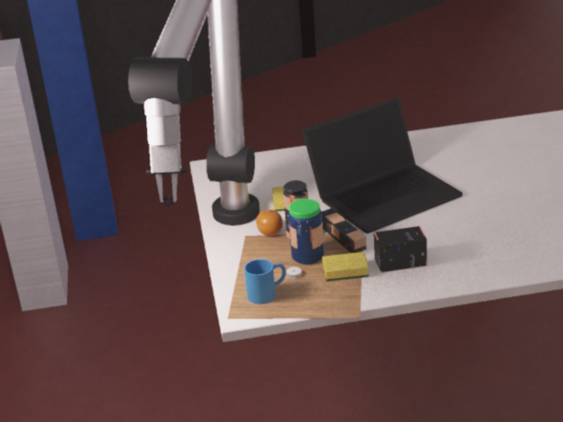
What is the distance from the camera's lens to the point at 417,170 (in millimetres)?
2918

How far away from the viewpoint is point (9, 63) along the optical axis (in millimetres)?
3414

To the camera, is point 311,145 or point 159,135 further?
point 311,145

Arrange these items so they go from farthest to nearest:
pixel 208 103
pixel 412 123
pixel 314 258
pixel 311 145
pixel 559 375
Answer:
pixel 208 103 > pixel 412 123 > pixel 559 375 > pixel 311 145 > pixel 314 258

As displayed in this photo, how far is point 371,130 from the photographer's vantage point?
287.9cm

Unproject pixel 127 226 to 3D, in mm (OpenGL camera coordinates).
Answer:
(-657, -66, -4361)

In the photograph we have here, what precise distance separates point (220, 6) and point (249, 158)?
1.342 feet

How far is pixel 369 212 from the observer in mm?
2733

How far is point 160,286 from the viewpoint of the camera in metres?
3.949

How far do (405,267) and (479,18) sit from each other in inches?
159.30

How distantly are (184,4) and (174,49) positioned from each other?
152mm

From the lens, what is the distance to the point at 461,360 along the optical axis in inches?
135.07

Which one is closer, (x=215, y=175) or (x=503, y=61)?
(x=215, y=175)

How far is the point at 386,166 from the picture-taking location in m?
2.906

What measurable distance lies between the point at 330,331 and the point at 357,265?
1.183 metres

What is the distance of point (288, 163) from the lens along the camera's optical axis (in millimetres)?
3033

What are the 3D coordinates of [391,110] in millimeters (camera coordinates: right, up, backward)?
(312, 287, -2905)
